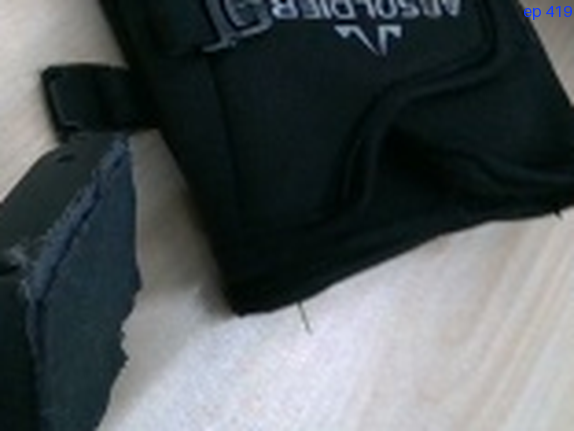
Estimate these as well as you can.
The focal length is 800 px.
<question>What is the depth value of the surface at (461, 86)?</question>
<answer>Maybe 5.9 inches.</answer>
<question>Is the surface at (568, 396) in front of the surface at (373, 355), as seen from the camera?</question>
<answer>No.</answer>
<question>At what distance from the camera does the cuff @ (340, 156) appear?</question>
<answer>Close to 5.5 inches.</answer>
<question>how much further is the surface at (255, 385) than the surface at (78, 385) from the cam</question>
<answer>Just about 2.8 inches.</answer>
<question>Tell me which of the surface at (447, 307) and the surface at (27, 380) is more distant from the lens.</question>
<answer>My answer is the surface at (447, 307).</answer>
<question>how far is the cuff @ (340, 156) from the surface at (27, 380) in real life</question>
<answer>Estimated: 3.3 inches.</answer>
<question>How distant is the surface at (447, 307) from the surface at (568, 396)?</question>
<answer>1.6 inches or so.</answer>
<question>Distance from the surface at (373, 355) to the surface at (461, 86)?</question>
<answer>Roughly 2.2 inches in a straight line.</answer>
